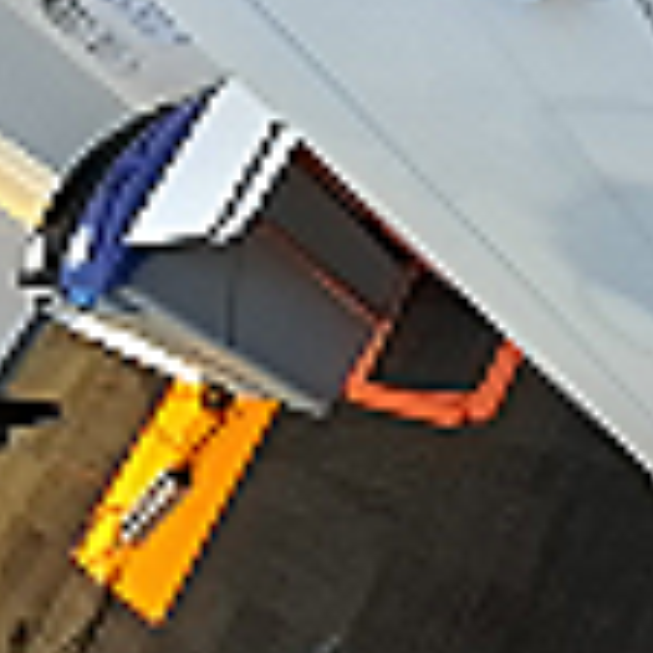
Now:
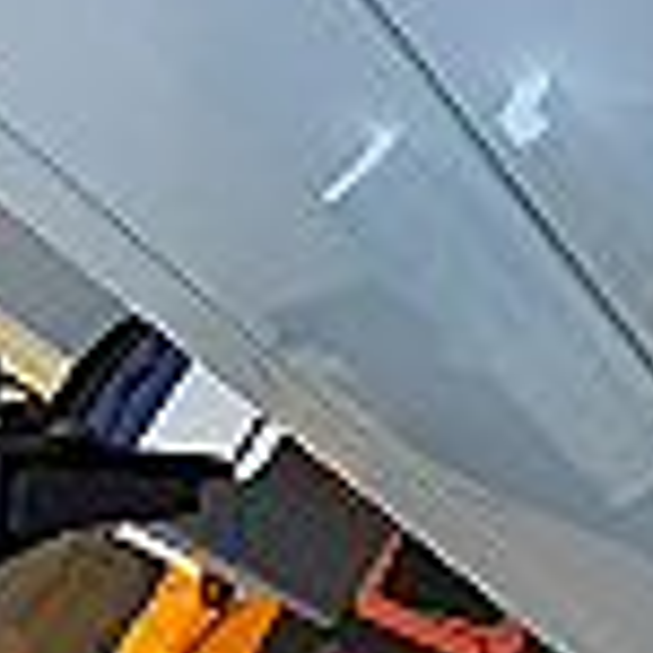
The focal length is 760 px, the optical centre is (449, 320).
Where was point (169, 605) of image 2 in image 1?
[174, 413]
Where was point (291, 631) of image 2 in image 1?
[289, 424]
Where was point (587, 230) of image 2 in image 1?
out of view
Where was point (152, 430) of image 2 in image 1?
[142, 217]
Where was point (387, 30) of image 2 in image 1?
out of view
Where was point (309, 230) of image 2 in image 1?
out of view
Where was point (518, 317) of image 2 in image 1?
out of view
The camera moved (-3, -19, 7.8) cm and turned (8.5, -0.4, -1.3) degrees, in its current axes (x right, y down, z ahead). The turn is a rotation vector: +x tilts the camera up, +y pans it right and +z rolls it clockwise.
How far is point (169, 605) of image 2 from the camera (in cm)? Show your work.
Same point in image 1: (174, 413)
Lens distortion: small
Corrected for the turn = (174, 413) rotated by (-8.5, 0.4, 1.3) degrees = (169, 524)
Disparity in y = 524 − 605 = -81 px
Pixels from centre = 524 − 320 = 204 px
Depth = (focal length × move down − pixels from centre × move ahead) / disparity = (760 × (-19) − 204 × 7.8) / (-81) = (-14440 − 1591.2) / (-81) = -16031.2 / (-81) = 197.9 cm
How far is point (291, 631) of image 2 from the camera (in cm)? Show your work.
Same point in image 1: (289, 424)
Lens distortion: small
Corrected for the turn = (289, 424) rotated by (-8.5, 0.4, 1.3) degrees = (286, 538)
Disparity in y = 538 − 631 = -93 px
Pixels from centre = 538 − 320 = 218 px
Depth = (focal length × move down − pixels from centre × move ahead) / disparity = (760 × (-19) − 218 × 7.8) / (-93) = (-14440 − 1700.4) / (-93) = -16140.4 / (-93) = 173.6 cm
